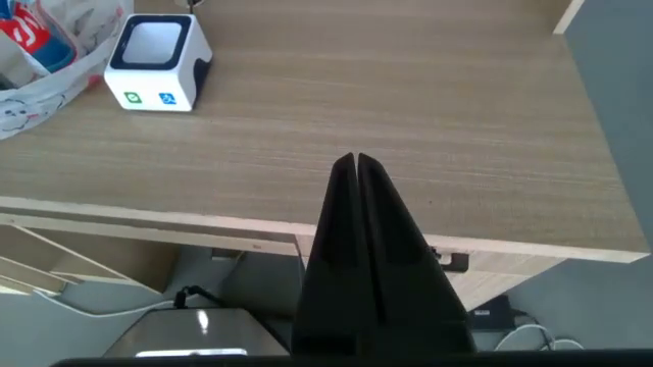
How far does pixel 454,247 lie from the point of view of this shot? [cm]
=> Approx. 35.9 cm.
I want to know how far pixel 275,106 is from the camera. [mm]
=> Approx. 439 mm.
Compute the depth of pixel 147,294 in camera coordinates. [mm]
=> Approx. 1032 mm.
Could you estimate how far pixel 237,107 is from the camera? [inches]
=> Approx. 17.3 in.
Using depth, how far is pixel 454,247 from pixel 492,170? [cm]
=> Approx. 10.4 cm.
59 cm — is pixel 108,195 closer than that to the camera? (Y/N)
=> Y.
